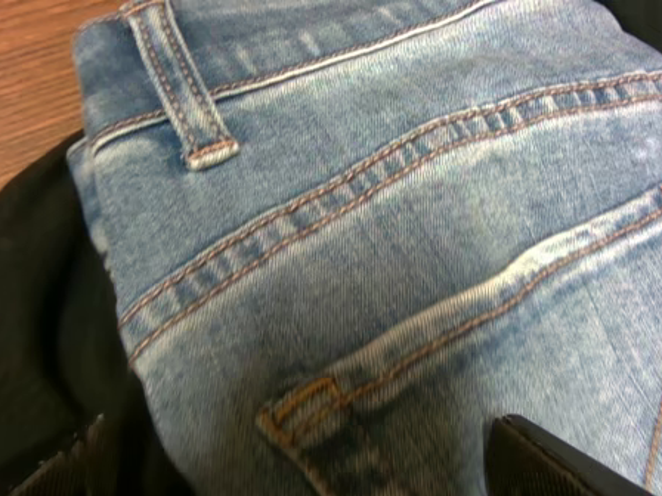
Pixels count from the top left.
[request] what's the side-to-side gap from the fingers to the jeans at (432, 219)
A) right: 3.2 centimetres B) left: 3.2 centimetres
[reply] A
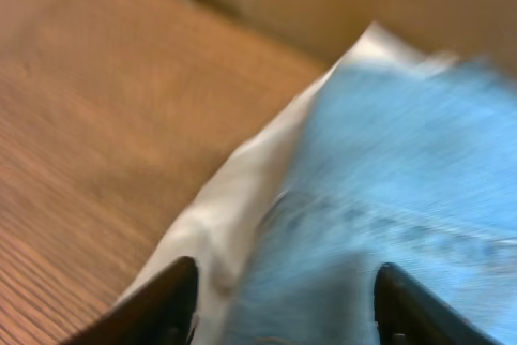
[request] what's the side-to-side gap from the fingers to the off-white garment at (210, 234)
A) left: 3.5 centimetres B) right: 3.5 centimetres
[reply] A
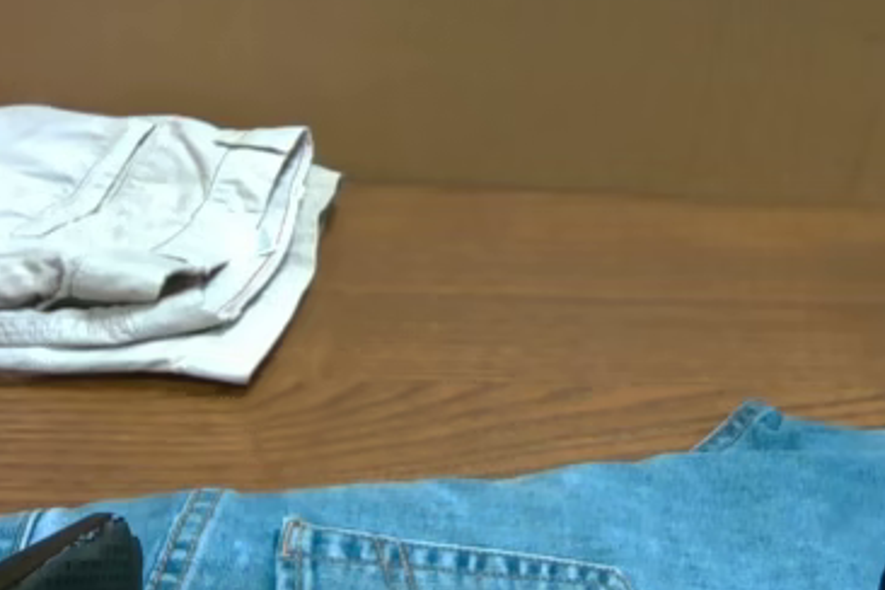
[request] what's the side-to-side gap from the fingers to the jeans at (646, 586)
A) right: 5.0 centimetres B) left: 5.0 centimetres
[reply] A
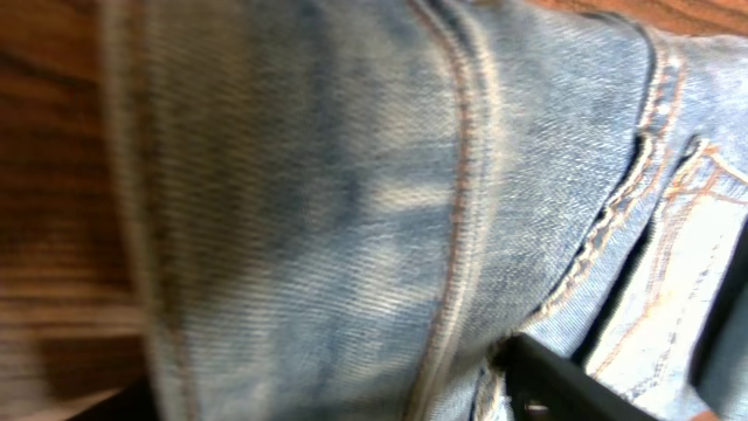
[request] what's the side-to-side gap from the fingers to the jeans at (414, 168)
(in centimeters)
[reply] Right: 0.9 centimetres
